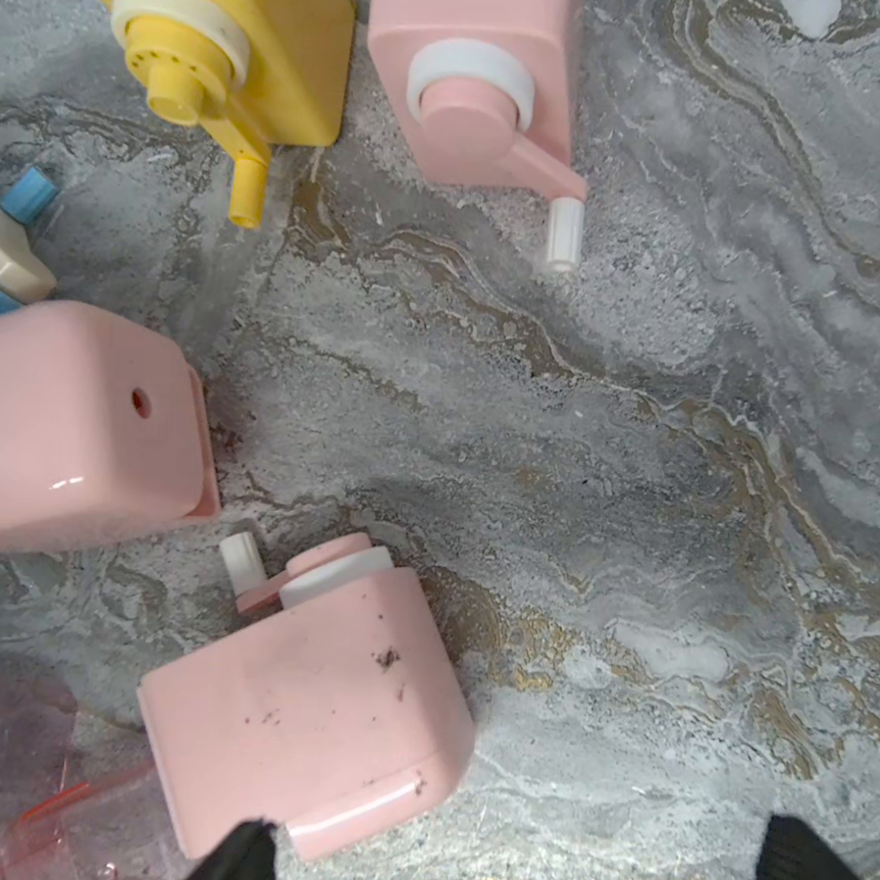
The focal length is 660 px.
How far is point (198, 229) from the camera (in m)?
0.26
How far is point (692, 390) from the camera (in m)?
0.23
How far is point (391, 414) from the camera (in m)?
0.24
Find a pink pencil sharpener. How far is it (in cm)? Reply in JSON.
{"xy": [308, 724], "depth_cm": 17.8}
